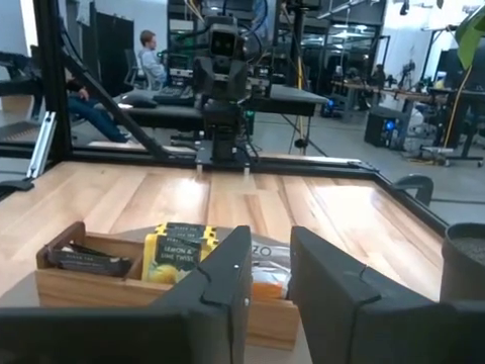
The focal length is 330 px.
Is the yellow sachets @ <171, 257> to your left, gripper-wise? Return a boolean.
true
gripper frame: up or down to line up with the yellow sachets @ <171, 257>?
down
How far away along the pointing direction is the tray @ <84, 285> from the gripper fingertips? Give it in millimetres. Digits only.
146
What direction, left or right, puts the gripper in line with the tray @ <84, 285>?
left
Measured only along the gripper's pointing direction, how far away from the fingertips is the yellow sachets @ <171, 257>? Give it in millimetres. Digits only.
169
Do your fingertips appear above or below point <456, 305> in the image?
above
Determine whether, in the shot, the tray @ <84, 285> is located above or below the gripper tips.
below
